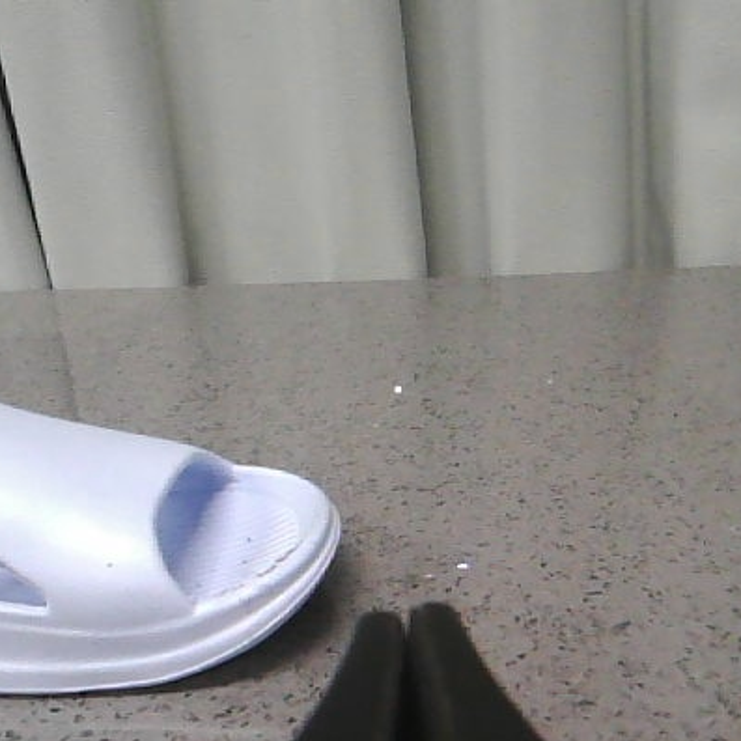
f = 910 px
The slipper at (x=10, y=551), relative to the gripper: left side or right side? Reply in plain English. Compared with the jaws, the slipper at (x=10, y=551) is off to the left.
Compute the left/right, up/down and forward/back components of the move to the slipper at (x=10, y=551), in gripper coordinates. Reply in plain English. In the gripper frame, the offset from the fingertips to the slipper at (x=10, y=551) is 0.102 m left, 0.043 m down and 0.116 m forward.
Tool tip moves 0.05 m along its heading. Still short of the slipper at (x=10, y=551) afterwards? Yes
